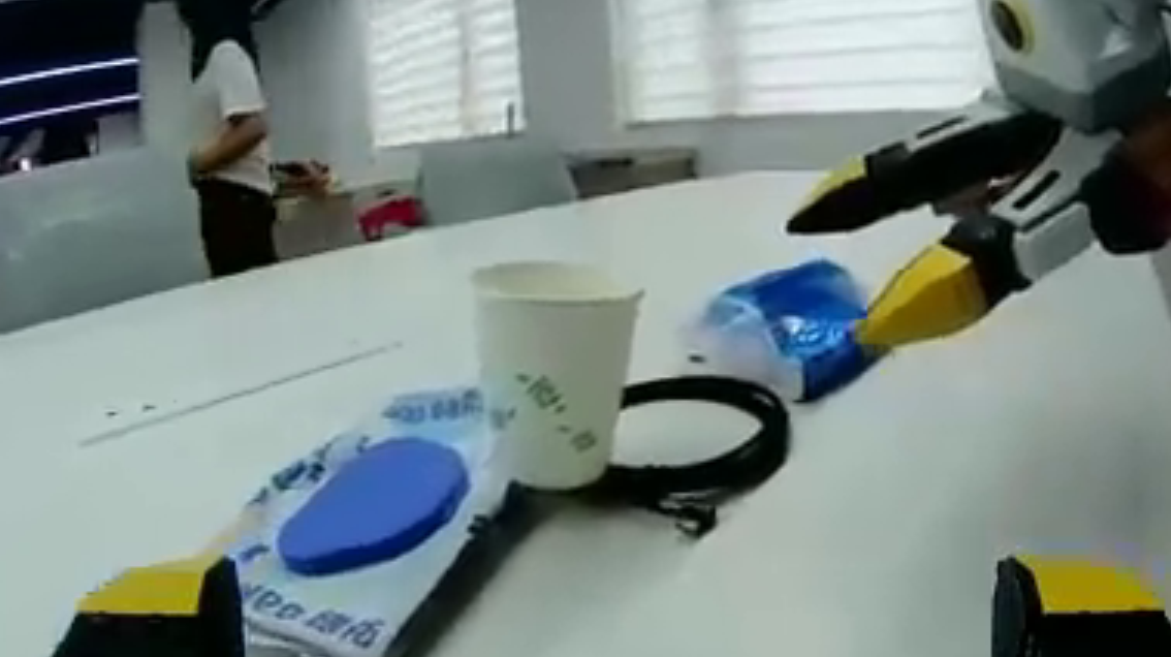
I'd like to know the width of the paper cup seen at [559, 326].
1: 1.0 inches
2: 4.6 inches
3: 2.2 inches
3

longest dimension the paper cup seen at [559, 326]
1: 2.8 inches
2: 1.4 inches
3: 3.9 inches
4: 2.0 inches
3

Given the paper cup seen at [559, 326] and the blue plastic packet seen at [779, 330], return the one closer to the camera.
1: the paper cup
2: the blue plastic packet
1

